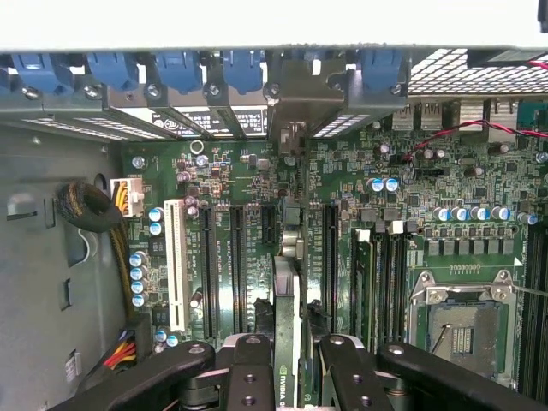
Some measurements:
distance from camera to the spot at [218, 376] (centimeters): 9.2
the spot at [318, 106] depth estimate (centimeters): 12.2
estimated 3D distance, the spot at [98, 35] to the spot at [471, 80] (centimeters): 15.3
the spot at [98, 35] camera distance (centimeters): 7.2
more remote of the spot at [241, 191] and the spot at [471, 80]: spot at [241, 191]
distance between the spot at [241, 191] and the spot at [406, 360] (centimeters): 15.3
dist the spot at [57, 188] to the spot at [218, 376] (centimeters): 12.8
